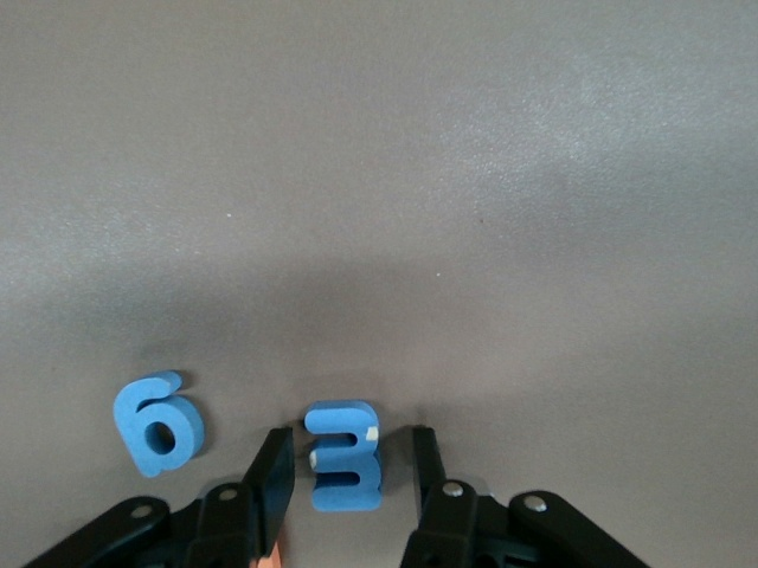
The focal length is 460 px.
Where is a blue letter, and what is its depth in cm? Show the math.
Position in the image: (159, 425)
Opposite edges: (137, 379), (181, 466)
Span in pixels = sqrt((181 - 137)^2 + (466 - 379)^2) = 97 px
Physical span ≈ 3.3 cm
Distance from the camera = focal length * physical span / span in pixels = 460 * 3.3 / 97 = 15.6 cm
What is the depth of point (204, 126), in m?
0.15
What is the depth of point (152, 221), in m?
0.15
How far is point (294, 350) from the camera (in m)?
0.15
